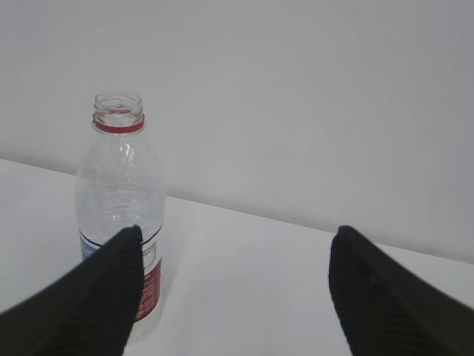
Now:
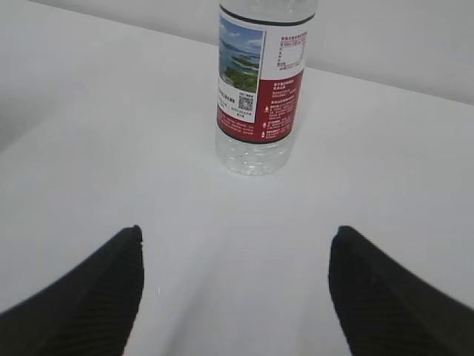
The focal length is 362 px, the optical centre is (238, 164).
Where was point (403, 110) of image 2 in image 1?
[263, 245]
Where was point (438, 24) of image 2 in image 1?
[283, 172]
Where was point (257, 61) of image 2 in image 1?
hidden
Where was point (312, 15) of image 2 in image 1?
[160, 227]
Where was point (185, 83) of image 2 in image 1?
[63, 235]
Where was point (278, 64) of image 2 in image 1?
hidden
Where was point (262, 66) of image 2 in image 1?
hidden
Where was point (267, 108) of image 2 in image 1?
hidden
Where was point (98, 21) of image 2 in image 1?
out of view
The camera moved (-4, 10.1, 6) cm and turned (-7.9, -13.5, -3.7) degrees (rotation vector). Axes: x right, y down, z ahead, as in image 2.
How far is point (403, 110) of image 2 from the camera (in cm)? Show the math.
Match in image 1: (263, 245)
Lens distortion: small
Corrected for the turn = (263, 245) rotated by (7.9, 13.5, 3.7) degrees = (346, 200)
Disparity in y = 200 − 110 = 90 px
Pixels from centre = 200 − 164 = 36 px
Depth = (focal length × move down − pixels from centre × move ahead) / disparity = (362 × 10.1 − 36 × 6) / 90 = (3656.2 − 216) / 90 = 3440.2 / 90 = 38.2 cm
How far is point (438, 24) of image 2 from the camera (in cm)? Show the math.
Match in image 1: (283, 172)
Lens distortion: small
Corrected for the turn = (283, 172) rotated by (7.9, 13.5, 3.7) degrees = (376, 127)
Disparity in y = 127 − 24 = 103 px
Pixels from centre = 127 − 164 = -37 px
Depth = (focal length × move down − pixels from centre × move ahead) / disparity = (362 × 10.1 − (-37) × 6) / 103 = (3656.2 − (-222)) / 103 = 3878.2 / 103 = 37.7 cm
